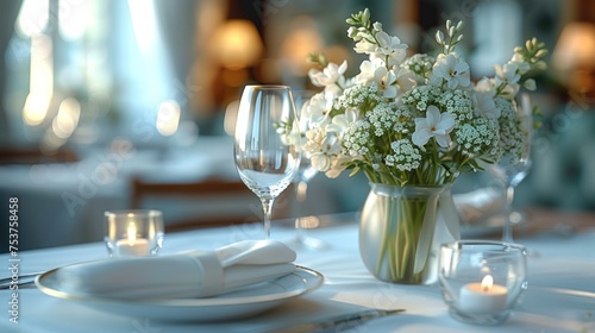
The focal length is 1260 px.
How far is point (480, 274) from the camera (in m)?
1.177
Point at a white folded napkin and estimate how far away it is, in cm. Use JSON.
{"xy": [180, 271], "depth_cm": 117.6}
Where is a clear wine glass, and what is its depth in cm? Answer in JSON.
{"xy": [304, 178], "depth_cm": 169.7}
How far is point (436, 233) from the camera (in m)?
1.371
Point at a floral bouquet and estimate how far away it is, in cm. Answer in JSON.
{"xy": [413, 121], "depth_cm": 133.3}
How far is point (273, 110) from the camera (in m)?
1.378
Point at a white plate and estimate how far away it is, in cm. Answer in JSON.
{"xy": [195, 307], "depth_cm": 113.8}
